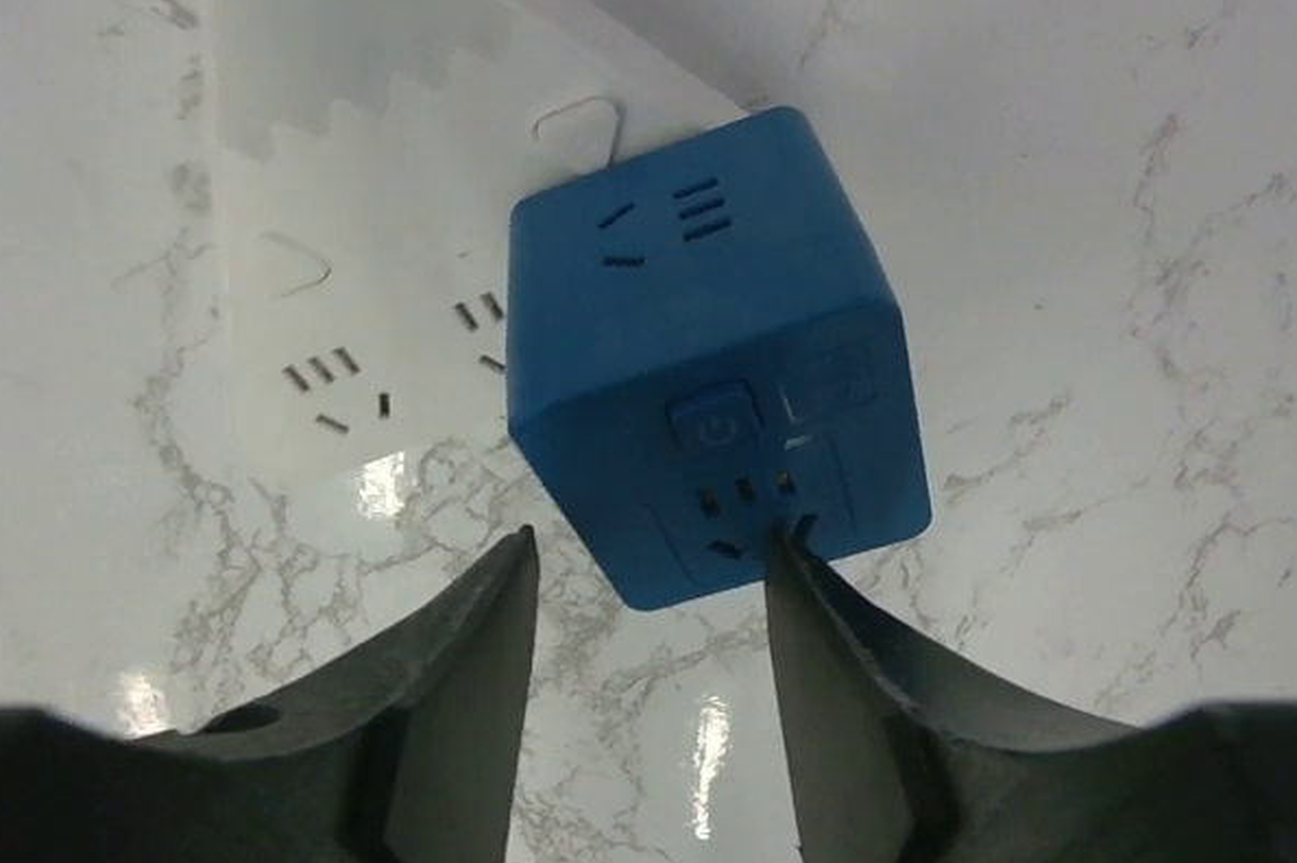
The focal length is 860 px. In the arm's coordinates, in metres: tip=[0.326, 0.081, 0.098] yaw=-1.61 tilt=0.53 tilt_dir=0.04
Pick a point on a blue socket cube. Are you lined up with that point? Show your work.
Blue socket cube: at (711, 373)
Where the gripper would land: (650, 553)
Error right in the picture ~ 0.010 m
Error up in the picture ~ 0.034 m
Picture right, in the arm's axes = (cos(yaw), sin(yaw)) = (cos(-1.61), sin(-1.61)) = (-0.039, -0.999)
Picture up, in the arm's axes = (-sin(yaw), cos(yaw)) = (0.999, -0.039)
Move = error right * picture right + error up * picture up = 0.010 * (-0.039, -0.999) + 0.034 * (0.999, -0.039) = (0.034, -0.011) m
Target = tip + move = (0.326, 0.081) + (0.034, -0.011) = (0.360, 0.070) m
Distance to move = sqrt(0.034**2 + (-0.011)**2) = 0.036 m
Lined up (within 0.02 m)? 0.036 >= 0.02, so no
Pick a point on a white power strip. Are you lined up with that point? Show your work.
White power strip: at (410, 79)
Where the gripper would land: (650, 553)
Error right in the picture ~ -0.046 m
Error up in the picture ~ 0.079 m
Picture right, in the arm's axes = (cos(yaw), sin(yaw)) = (cos(-1.61), sin(-1.61)) = (-0.039, -0.999)
Picture up, in the arm's axes = (-sin(yaw), cos(yaw)) = (0.999, -0.039)
Move = error right * picture right + error up * picture up = -0.046 * (-0.039, -0.999) + 0.079 * (0.999, -0.039) = (0.081, 0.043) m
Target = tip + move = (0.326, 0.081) + (0.081, 0.043) = (0.407, 0.124) m
Distance to move = sqrt(0.081**2 + 0.043**2) = 0.092 m
Lined up (within 0.02 m)? 0.092 >= 0.02, so no
